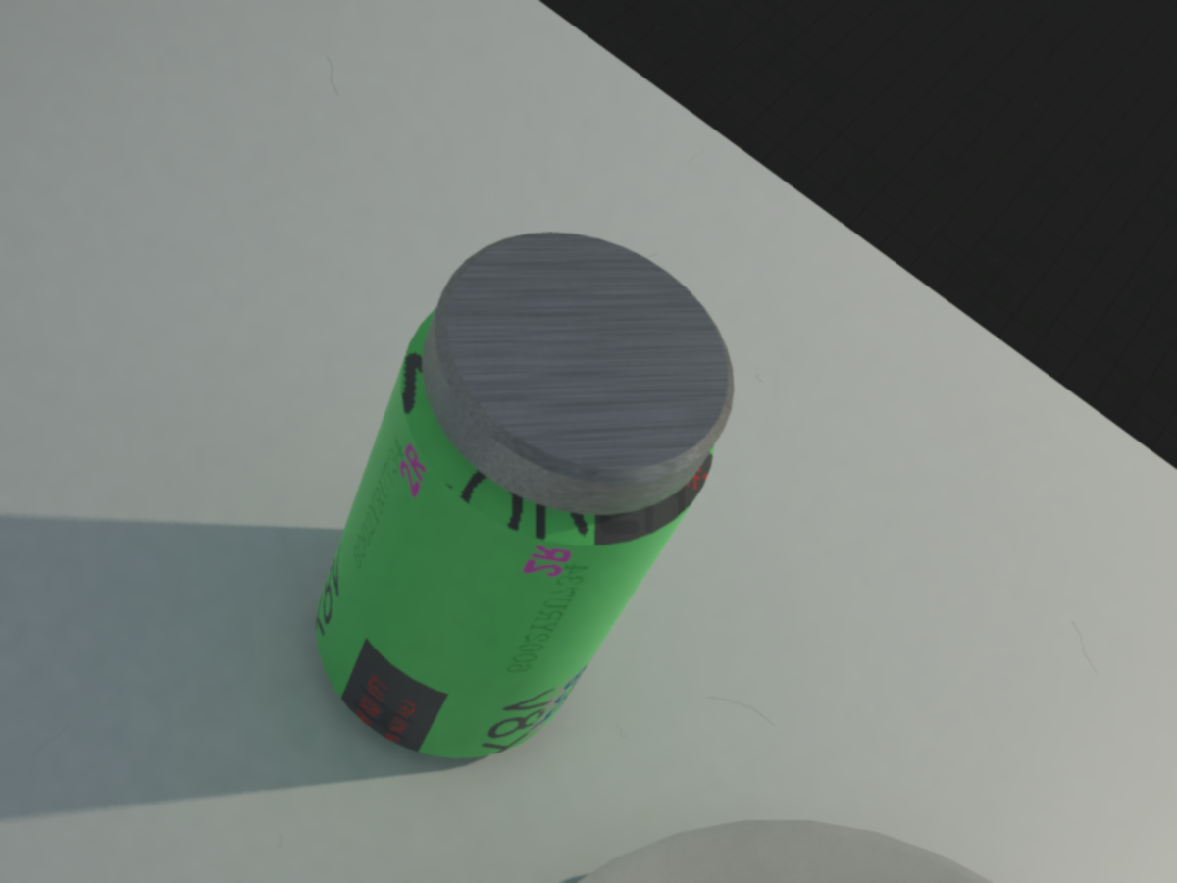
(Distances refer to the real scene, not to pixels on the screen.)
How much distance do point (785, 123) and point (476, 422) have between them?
1.513 metres

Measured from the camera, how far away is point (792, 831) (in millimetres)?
403

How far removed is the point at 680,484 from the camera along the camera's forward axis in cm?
32.6

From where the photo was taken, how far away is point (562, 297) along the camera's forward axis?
0.331m

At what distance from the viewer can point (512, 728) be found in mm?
394

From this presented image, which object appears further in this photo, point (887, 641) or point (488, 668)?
point (887, 641)

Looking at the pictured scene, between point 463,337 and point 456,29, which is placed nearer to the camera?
point 463,337

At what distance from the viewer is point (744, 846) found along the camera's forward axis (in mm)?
398

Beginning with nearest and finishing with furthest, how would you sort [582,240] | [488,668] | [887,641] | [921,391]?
[582,240] → [488,668] → [887,641] → [921,391]

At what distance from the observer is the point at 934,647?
0.470 meters

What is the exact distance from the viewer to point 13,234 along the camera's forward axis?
0.456m

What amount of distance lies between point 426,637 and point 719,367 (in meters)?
0.087

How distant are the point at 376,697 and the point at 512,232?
176 millimetres

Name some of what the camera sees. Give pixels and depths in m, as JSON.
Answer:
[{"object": "jar", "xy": [519, 490], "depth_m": 0.316}]

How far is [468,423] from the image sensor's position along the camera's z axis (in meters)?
0.312

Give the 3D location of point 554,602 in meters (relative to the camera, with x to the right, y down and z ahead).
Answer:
(-0.007, 0.033, 0.342)

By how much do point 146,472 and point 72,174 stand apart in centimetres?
10.1

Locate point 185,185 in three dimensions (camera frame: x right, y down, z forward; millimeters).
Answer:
(-115, -73, 483)
